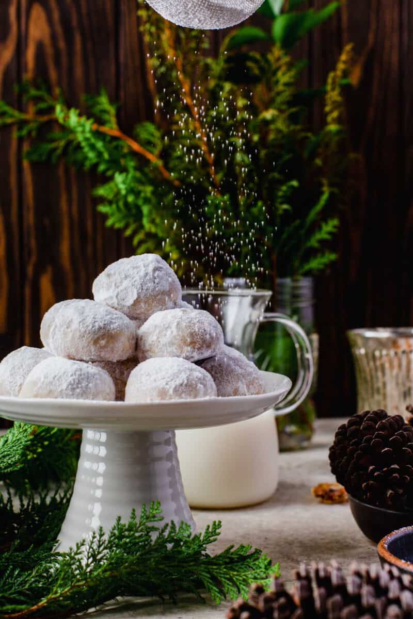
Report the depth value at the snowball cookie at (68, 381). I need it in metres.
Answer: 0.534m
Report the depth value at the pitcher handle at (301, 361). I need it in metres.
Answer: 0.760m
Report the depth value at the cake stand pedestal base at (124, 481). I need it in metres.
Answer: 0.575m
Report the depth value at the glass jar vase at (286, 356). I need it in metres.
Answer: 0.823m
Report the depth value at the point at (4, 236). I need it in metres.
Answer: 0.961m
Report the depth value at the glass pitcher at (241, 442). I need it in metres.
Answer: 0.686m
